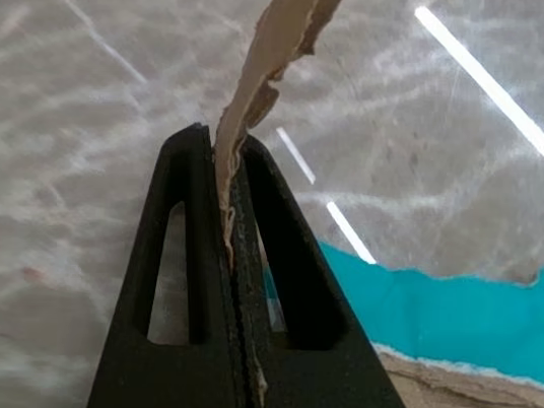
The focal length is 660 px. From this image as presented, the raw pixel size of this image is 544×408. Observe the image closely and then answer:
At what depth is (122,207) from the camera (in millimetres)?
154

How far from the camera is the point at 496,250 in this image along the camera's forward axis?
0.165 m

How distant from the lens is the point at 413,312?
0.478 feet

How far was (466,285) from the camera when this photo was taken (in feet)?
0.502

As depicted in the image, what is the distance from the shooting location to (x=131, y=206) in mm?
155
